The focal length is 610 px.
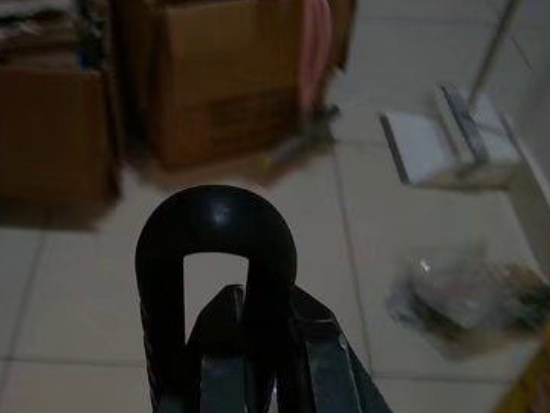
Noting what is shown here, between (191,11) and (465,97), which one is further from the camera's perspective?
(465,97)

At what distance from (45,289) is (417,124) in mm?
847

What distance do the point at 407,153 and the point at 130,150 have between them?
56.4 cm

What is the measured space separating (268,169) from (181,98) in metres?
0.220

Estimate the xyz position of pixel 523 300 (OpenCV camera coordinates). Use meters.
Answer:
(0.389, 0.149, 1.003)

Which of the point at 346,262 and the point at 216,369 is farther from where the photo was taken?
the point at 346,262

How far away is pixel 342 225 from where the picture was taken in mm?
1151

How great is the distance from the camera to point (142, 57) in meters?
1.036

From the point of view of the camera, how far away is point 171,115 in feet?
3.546

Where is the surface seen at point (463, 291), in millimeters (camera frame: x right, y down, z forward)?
(287, 130, 969)

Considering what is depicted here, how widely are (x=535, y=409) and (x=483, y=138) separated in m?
0.610

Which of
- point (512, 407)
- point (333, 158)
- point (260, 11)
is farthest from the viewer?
point (333, 158)

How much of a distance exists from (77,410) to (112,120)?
1.559 feet

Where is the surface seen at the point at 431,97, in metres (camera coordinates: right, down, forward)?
(0.358, -0.252, 1.467)

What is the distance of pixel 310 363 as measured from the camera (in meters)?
0.081

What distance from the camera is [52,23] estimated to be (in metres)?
0.916

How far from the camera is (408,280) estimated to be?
1.022 meters

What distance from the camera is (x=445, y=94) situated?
4.371ft

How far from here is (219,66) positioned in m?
1.053

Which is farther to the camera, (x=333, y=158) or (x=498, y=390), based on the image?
(x=333, y=158)

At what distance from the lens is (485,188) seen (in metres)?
1.261

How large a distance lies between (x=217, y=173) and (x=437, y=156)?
0.444 meters

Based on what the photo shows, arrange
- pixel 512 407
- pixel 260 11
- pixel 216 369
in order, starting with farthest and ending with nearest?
1. pixel 260 11
2. pixel 512 407
3. pixel 216 369
